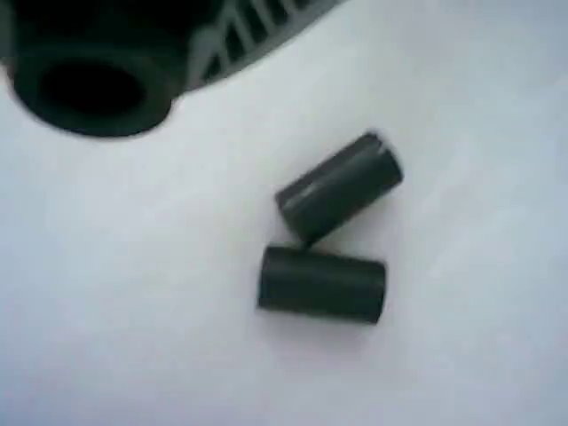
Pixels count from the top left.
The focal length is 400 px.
Quick one: depth of pixel (x=430, y=102)?
a: 70.8 cm
b: 45.0 cm
c: 28.6 cm
d: 111.2 cm
-> c
Pixel (x=114, y=173) — depth?
a: 26.8 cm
b: 96.1 cm
c: 182.0 cm
d: 50.8 cm
-> a
How far off is the sleeves near (x=324, y=284) from pixel (x=114, y=173)?
a: 15.5 cm
b: 23.5 cm
-> a
How far from the camera would you say the sleeves near (x=324, y=284) is?
a: 79.0 cm
b: 13.1 cm
c: 23.8 cm
d: 43.4 cm
-> c
Range to pixel (x=341, y=240)?
a: 51.7 cm
b: 28.7 cm
c: 93.2 cm
-> b
Camera-to-pixel (x=301, y=164) range?
a: 28.0 cm
b: 17.6 cm
-> a
Could you check if pixel (x=310, y=125) is closer to the camera than 62 cm?
a: No
b: Yes
-> b
Give an estimate of the distance between pixel (x=118, y=210) and pixel (x=301, y=164).
a: 12.7 cm
b: 23.6 cm
c: 6.9 cm
-> a
